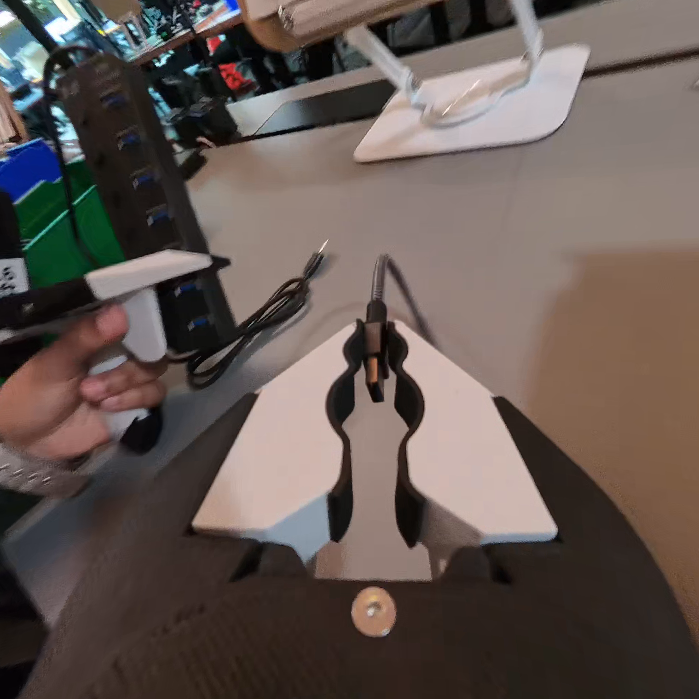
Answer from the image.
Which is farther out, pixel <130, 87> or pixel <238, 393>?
pixel <238, 393>
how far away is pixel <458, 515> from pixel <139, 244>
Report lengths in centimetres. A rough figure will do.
24 centimeters
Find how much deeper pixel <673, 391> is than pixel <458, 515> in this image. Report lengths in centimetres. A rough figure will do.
10 centimeters
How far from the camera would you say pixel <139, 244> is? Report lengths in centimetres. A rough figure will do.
24 centimeters
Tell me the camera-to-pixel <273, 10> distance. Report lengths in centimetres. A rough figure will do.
33 centimeters
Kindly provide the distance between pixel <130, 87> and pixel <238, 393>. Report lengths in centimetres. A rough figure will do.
20 centimeters
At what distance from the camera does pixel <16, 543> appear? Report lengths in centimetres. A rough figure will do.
31 centimeters
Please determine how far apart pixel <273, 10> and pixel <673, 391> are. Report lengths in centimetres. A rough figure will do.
42 centimeters
